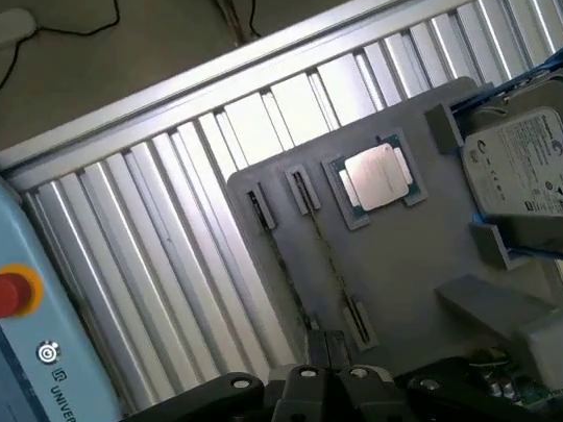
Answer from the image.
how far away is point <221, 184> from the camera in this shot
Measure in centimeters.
32.8

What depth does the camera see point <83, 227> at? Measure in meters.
0.331

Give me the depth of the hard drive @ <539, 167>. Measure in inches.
8.7

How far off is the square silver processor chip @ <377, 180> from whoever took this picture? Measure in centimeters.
30.3

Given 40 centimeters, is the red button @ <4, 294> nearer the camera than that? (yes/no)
Yes.

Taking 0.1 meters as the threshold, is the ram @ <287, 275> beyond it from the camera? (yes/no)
Yes.

